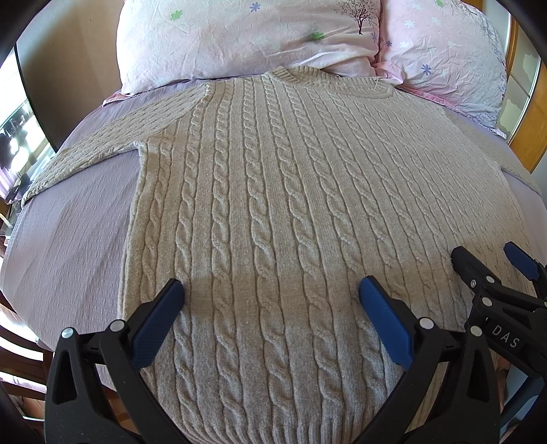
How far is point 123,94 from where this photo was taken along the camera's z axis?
313 mm

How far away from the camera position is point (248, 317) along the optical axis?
0.330 ft

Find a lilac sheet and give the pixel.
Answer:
[68,239]

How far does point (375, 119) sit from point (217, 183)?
0.204 m

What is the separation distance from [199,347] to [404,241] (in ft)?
0.467

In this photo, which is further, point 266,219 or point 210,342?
point 266,219

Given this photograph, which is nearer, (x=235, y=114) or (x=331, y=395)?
(x=331, y=395)

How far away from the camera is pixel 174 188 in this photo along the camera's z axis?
14.4cm

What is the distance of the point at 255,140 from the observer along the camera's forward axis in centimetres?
18.0

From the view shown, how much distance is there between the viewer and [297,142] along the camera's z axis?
178 mm

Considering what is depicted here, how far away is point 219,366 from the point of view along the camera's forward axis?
0.086 meters

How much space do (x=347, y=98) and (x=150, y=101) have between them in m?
0.317

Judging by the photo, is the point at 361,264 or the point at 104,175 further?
the point at 104,175

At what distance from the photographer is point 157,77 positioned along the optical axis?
11.22 inches

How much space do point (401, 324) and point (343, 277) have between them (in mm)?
50

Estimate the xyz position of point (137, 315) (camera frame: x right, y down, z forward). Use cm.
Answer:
(-5.7, 3.9, 6.8)

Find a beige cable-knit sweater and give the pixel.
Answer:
[267, 191]

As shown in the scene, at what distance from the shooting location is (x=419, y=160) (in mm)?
174

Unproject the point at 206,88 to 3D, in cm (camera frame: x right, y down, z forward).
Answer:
(-9.8, -19.9, 25.6)
